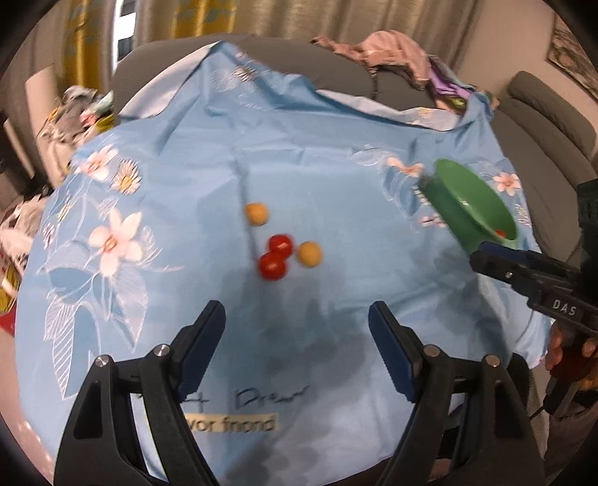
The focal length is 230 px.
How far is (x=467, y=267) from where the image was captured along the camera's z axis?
24.6 cm

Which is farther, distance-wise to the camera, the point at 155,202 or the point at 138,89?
the point at 138,89

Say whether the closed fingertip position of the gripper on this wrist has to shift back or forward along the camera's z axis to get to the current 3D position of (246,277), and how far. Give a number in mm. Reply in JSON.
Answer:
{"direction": "forward", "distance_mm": 59}

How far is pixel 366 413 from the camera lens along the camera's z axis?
145 mm

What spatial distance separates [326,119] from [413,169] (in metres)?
0.274

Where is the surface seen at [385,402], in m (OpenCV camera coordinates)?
(0.074, 0.137, 0.154)

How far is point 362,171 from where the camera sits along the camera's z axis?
0.373 meters

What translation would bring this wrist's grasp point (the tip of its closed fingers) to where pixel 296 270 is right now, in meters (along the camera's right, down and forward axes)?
(-0.003, -0.009, 0.104)

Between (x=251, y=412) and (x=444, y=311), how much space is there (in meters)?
0.229

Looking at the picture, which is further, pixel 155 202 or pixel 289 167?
pixel 289 167

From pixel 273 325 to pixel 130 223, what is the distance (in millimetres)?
201

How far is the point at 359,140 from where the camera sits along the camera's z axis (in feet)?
1.550

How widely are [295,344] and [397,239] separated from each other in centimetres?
20.2

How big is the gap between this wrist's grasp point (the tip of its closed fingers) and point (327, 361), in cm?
6.3

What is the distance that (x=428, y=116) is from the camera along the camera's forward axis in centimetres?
57.7

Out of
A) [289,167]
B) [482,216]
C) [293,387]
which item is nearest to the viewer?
[293,387]

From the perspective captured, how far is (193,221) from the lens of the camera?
0.241 metres

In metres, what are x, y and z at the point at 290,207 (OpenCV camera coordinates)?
(-0.012, -0.048, 0.292)

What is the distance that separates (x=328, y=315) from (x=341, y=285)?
1.54 inches

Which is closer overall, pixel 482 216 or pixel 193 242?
pixel 193 242

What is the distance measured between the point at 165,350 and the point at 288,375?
10.6 centimetres

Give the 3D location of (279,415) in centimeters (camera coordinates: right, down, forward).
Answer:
(-1.4, 12.1, 12.9)

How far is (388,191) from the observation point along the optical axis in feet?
1.180

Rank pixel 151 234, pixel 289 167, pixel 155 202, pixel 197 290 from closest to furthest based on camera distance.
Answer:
1. pixel 197 290
2. pixel 151 234
3. pixel 155 202
4. pixel 289 167

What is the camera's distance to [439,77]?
0.539 m

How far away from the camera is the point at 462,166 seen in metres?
0.361

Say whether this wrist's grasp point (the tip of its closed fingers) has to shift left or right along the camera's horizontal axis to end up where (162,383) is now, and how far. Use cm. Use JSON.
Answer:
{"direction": "left", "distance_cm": 4.2}
